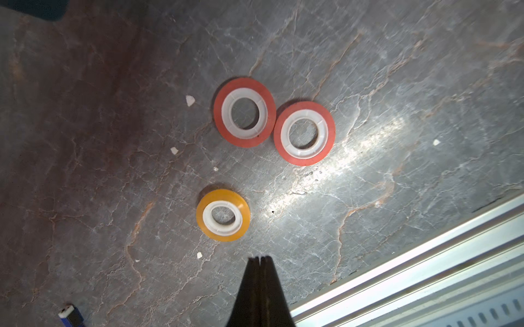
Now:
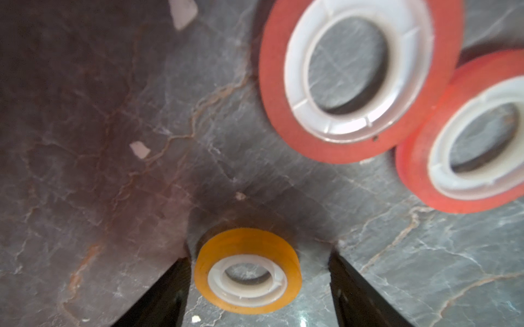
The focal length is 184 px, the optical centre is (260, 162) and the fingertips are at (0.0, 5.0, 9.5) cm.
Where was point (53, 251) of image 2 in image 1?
[129, 208]
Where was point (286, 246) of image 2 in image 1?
[239, 194]
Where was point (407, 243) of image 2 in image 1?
[299, 189]
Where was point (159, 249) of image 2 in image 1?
[180, 202]
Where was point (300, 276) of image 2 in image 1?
[247, 210]
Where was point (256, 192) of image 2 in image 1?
[222, 166]
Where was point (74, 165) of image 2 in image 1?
[147, 159]
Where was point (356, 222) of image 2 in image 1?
[270, 179]
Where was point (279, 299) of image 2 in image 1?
[240, 227]
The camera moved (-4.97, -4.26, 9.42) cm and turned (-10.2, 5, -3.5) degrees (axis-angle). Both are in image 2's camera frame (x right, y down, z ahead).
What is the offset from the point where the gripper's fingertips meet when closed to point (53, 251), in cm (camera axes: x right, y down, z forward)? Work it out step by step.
In image 1: (129, 208)
Lens distortion: small
Without the rotation = (129, 208) rotated by (10.2, -5, 3.5) degrees = (105, 167)
Disparity in y = 167 - 251 = -84 px
Pixels from centre = 167 - 162 = 5 px
Depth = (focal length · move down - pixels from centre · move ahead) / disparity = (184 · (-4.26) - 5 · 9.42) / (-84) = (-783.84 - 47.1) / (-84) = -830.94 / (-84) = 9.9 cm
Right of the camera ≈ -11.2 cm
Down from the camera ≈ 4.5 cm
From the fingertips = (right, down, depth) - fingertips = (-11.2, 4.5, 9.9) - (0.0, 5.0, 9.5) = (-11.2, -0.5, 0.4) cm
Between the fingers? no
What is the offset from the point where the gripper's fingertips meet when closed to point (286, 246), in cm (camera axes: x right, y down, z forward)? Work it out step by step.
In image 1: (239, 194)
Lens distortion: small
Without the rotation = (239, 194) rotated by (10.2, -5, 3.5) degrees = (222, 159)
Disparity in y = 159 - 246 = -87 px
Pixels from centre = 159 - 162 = -3 px
Depth = (focal length · move down - pixels from centre · move ahead) / disparity = (184 · (-4.26) - (-3) · 9.42) / (-87) = (-783.84 - (-28.26)) / (-87) = -755.58 / (-87) = 8.7 cm
Right of the camera ≈ 1.3 cm
Down from the camera ≈ 3.7 cm
From the fingertips = (right, down, depth) - fingertips = (1.3, 3.7, 8.7) - (0.0, 5.0, 9.5) = (1.3, -1.3, -0.8) cm
Between the fingers? maybe
